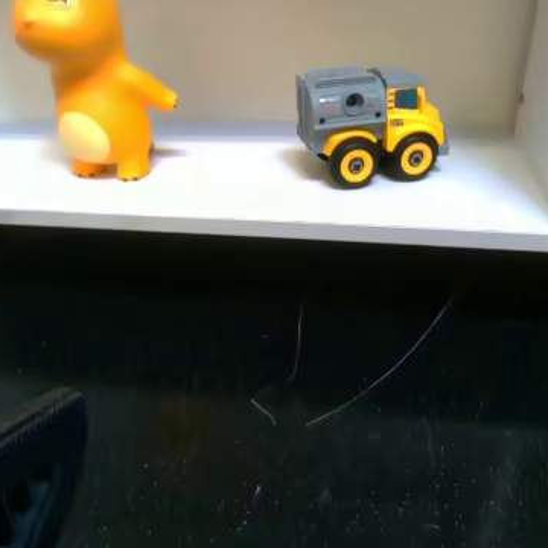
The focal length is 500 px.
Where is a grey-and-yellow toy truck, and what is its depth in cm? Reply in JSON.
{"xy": [366, 111], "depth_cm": 31.3}
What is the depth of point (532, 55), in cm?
37.8
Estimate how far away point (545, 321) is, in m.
0.35
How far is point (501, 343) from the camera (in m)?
0.33
